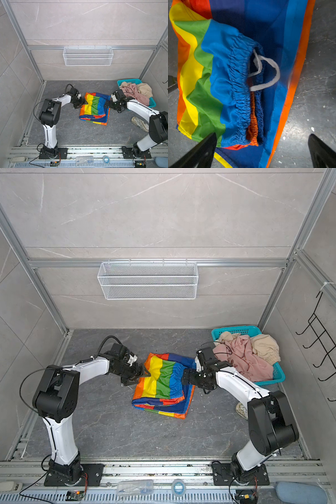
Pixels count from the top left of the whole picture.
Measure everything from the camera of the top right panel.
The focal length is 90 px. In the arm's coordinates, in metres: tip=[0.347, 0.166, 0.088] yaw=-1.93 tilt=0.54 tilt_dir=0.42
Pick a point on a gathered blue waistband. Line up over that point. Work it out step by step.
Gathered blue waistband: pixel (241, 87)
Where the gripper would land: (277, 112)
Gap right in the image ≈ -0.039 m
Gap up in the image ≈ 0.043 m
Image right, in the arm's axes = (cos(yaw), sin(yaw)) = (cos(-1.93), sin(-1.93)) = (-0.352, -0.936)
Image up, in the arm's axes = (-sin(yaw), cos(yaw)) = (0.936, -0.352)
Move = gap right * image right + gap up * image up = -0.039 * (-0.352, -0.936) + 0.043 * (0.936, -0.352) = (0.054, 0.021) m
Target = tip + move = (0.347, 0.166) + (0.054, 0.021) = (0.401, 0.187) m
Length of the move = sqrt(0.054^2 + 0.021^2) = 0.058 m
Already lined up (within 0.02 m)? 0.058 >= 0.02, so no
